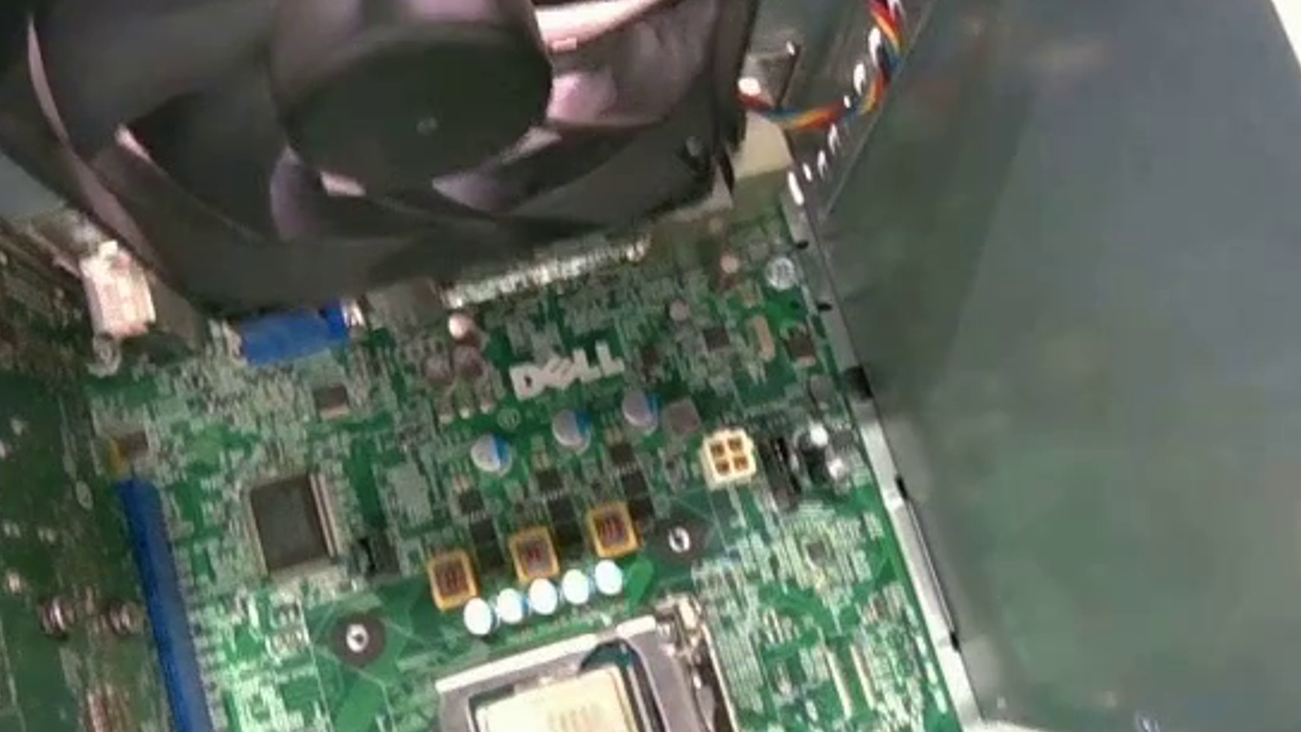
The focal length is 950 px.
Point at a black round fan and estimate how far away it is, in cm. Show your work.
Location: (316, 92)
Edge pixels: (22, 151), (752, 10)
Apparent size = √((752 - 22)² + (151 - 10)²) = 743 px
True size ≈ 9.2 cm
Distance = focal length × true size / apparent size = 950 × 9.2 / 743 = 11.8 cm
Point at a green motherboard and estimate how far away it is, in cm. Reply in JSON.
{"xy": [534, 575], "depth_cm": 21.0}
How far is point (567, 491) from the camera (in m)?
0.221
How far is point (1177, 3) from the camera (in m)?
0.106
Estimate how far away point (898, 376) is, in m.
0.220
